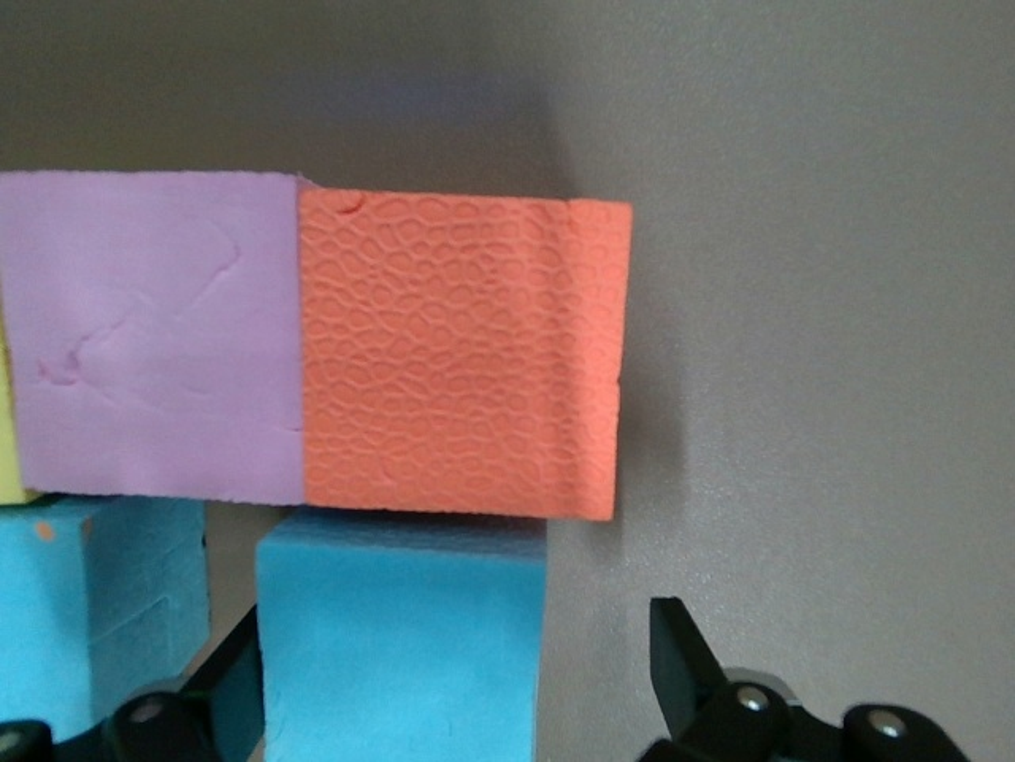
Q: If you edit the photo so the orange block located at (463, 316) and the purple block located at (153, 281) trade places, would the orange block located at (463, 316) then be on the left or right of the purple block located at (153, 281)? Answer in JSON.
A: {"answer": "left"}
Q: Which of the purple block located at (153, 281) or the orange block located at (463, 316) would come nearer the other if slid leftward in the camera's view? Answer in JSON.
A: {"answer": "the orange block"}
